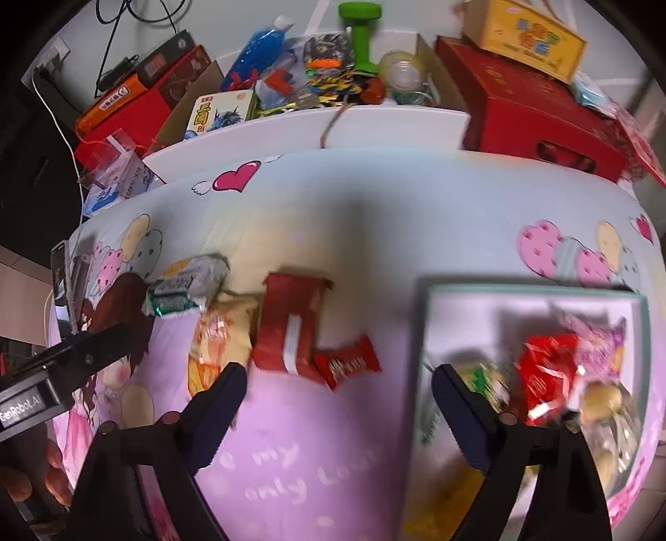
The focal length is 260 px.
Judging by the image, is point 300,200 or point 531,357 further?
point 300,200

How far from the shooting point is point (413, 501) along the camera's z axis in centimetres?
14.3

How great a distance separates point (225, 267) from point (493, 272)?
9.12 inches

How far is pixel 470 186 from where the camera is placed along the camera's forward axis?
8.29 inches

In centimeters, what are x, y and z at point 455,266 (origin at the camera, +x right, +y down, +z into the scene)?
(9.7, -2.2, 19.3)

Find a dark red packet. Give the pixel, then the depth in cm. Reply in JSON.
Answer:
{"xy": [291, 325], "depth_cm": 17.5}

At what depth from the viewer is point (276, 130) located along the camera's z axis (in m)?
0.225

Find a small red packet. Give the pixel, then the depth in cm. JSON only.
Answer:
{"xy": [345, 362], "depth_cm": 17.6}

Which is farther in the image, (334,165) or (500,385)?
(334,165)

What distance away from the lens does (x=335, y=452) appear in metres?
0.168

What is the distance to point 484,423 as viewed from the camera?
2.62 inches

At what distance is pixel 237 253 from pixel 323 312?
0.096 metres

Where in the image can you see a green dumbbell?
(362, 33)

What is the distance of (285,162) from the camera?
240 mm

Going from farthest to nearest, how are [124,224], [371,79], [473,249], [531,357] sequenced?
[371,79] > [124,224] > [473,249] > [531,357]

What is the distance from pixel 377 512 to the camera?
14.9 cm

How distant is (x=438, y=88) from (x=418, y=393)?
0.375m

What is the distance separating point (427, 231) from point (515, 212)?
10.2 cm

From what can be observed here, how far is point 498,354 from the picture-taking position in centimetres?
16.8

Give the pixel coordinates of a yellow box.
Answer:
(529,33)

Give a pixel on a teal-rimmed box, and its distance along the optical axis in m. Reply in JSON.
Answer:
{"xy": [532, 291], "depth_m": 0.173}

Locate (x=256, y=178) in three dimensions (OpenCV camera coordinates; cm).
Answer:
(-8.4, -12.0, 23.8)
